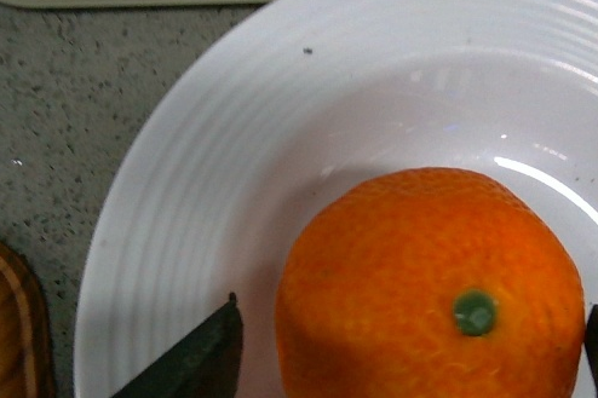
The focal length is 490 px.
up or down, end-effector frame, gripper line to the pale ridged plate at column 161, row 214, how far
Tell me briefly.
1.2 cm up.
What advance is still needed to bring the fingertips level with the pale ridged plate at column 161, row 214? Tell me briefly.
2.6 cm along the approach axis.
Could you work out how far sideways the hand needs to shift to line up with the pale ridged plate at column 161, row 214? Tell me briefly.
It comes to 6.0 cm left.
